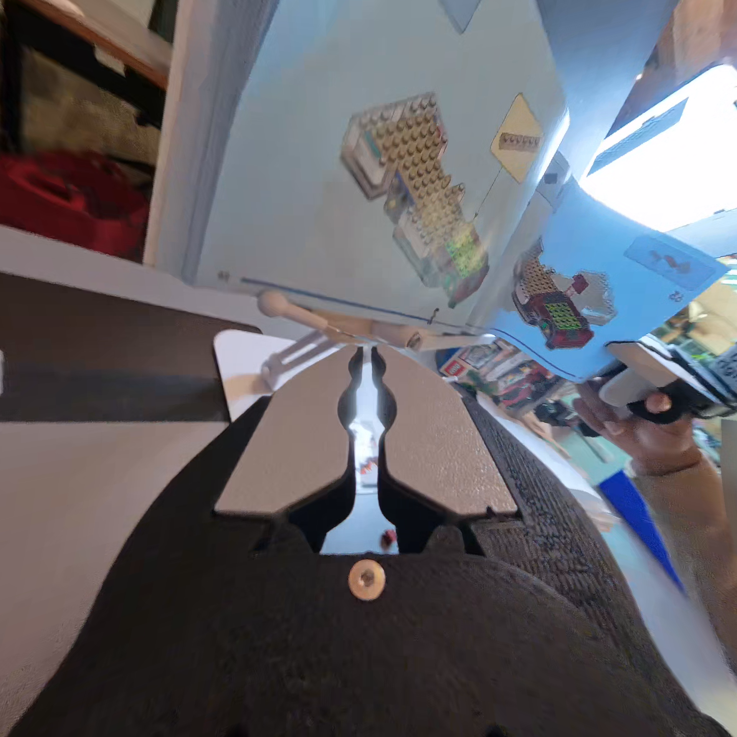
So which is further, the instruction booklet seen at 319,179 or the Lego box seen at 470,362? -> the Lego box
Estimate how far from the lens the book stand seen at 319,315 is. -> 145 mm
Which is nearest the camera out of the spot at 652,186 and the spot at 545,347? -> the spot at 545,347
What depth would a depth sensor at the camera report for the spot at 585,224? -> 235 mm
